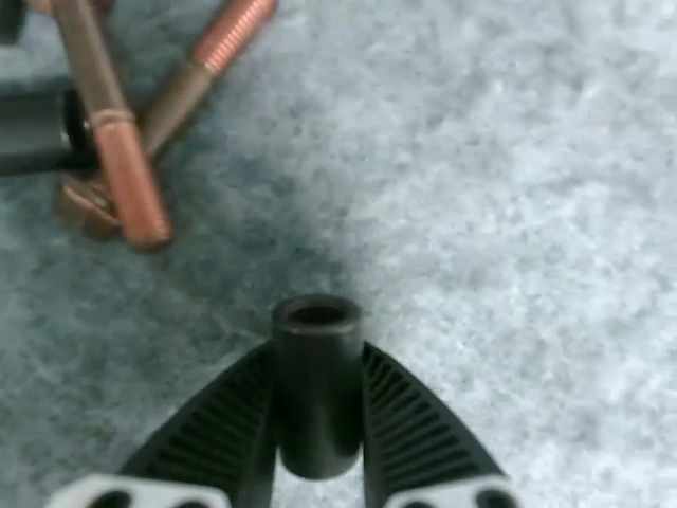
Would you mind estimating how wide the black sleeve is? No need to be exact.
2 cm
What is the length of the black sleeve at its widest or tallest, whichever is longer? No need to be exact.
4 cm
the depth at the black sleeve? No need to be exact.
10 cm
